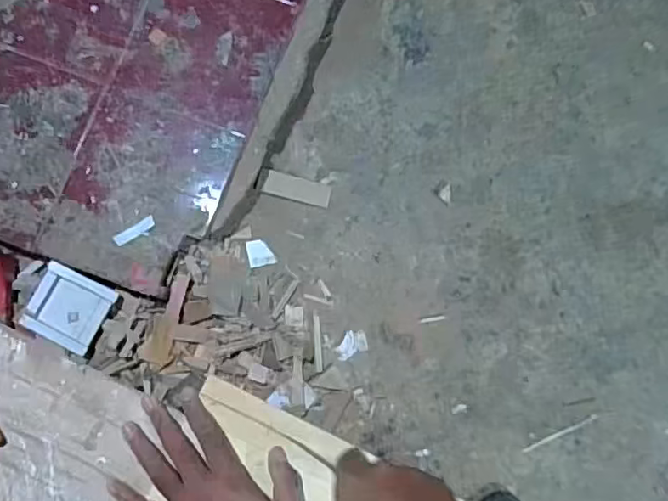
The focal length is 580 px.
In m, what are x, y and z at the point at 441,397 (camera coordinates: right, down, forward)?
(0.222, 0.307, 1.240)

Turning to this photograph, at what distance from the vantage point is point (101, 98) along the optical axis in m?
1.103

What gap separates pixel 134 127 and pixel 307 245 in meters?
0.429

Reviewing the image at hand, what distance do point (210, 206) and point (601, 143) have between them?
0.870m

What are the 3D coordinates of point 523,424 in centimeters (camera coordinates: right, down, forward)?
(38.9, 35.8, 124.0)

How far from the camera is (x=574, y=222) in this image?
4.212ft

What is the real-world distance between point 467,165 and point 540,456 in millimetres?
624

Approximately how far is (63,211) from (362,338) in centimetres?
65.5

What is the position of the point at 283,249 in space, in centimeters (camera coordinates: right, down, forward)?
(-10.9, -0.3, 122.9)

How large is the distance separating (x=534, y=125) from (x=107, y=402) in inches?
43.34

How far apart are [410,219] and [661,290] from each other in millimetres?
549

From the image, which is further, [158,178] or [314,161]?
[314,161]

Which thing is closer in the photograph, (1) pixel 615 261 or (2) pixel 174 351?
(2) pixel 174 351

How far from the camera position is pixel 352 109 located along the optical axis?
4.199 ft

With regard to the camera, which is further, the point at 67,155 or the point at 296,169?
the point at 296,169

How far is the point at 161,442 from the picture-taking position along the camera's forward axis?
49.5 centimetres

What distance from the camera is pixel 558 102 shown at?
131.5cm

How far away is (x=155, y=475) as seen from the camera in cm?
49.0

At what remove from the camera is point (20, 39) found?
1.099 m

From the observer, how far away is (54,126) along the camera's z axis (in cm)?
109.4

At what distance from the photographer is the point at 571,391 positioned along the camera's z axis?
4.136 ft
